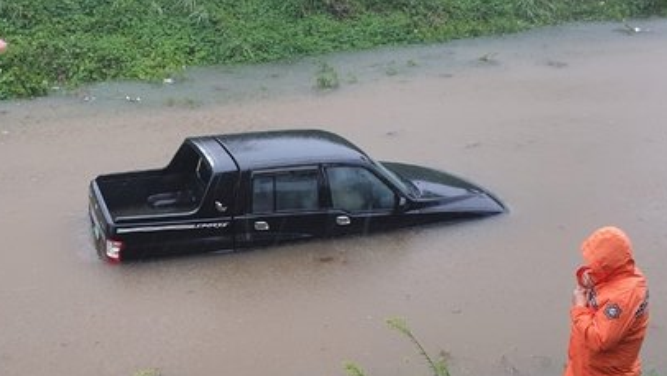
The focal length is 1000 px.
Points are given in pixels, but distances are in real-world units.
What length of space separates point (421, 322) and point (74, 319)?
112 inches

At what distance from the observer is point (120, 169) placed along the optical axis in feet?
35.9

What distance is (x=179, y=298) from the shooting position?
8.30m

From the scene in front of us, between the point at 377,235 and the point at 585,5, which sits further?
the point at 585,5

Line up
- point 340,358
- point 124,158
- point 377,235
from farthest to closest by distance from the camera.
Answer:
1. point 124,158
2. point 377,235
3. point 340,358

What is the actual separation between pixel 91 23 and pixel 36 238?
256 inches

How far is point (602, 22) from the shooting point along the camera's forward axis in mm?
18553

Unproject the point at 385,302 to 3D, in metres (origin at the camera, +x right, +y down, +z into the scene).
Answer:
(0.44, 0.98, 8.50)

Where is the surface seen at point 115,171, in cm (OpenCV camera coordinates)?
(-240, -18, 1087)

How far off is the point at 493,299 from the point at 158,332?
291 cm

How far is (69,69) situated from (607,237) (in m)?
9.96

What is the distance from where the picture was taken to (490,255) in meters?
9.38

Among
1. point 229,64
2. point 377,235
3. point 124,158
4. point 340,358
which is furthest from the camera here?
point 229,64

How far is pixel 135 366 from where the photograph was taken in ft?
24.3

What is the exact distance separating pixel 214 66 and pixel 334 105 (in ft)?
7.81

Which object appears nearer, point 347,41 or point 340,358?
point 340,358

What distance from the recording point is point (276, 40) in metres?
15.6

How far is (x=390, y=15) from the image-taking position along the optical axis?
17212 mm

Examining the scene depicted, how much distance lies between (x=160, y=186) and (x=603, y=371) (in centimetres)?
477

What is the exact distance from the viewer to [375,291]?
8.65m

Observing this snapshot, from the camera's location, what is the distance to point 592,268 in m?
5.54

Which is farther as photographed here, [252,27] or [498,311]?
[252,27]

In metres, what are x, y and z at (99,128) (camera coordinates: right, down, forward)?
(-2.87, -0.73, 12.08)
